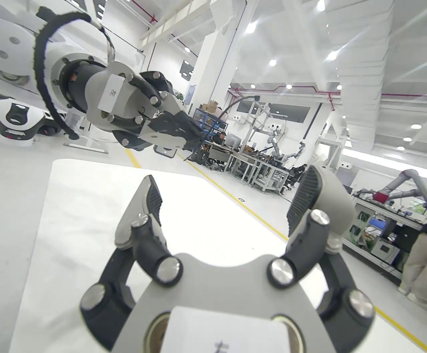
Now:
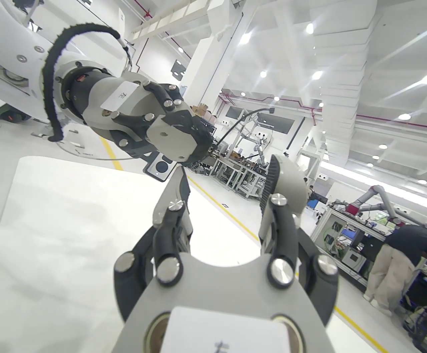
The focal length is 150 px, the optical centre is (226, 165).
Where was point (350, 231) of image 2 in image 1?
[380, 221]
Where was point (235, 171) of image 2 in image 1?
[250, 165]
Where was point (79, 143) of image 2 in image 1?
[103, 150]
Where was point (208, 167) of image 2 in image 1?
[223, 164]
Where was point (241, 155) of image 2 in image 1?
[254, 149]
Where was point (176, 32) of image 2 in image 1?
[182, 33]
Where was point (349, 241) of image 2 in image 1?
[379, 231]
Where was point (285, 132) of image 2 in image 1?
[300, 121]
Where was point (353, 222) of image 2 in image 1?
[383, 211]
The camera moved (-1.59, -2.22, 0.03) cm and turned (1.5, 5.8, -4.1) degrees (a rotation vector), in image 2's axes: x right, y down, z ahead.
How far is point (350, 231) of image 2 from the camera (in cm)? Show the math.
Same point in image 1: (380, 221)
Lens distortion: small
With the camera's turn undone = (380, 221) rotated by (-1.5, -5.8, 4.1) degrees = (349, 230)
Parallax in x = 349 - 350 = -1 px, too small to triangulate
Depth by eye: about 270.0 cm
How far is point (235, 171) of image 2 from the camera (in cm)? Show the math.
Same point in image 1: (250, 165)
Lens distortion: small
With the camera's turn undone = (250, 165) rotated by (-1.5, -5.8, 4.1) degrees = (234, 170)
Parallax in x = 234 - 235 = -1 px, too small to triangulate
Depth by eye: about 428.9 cm
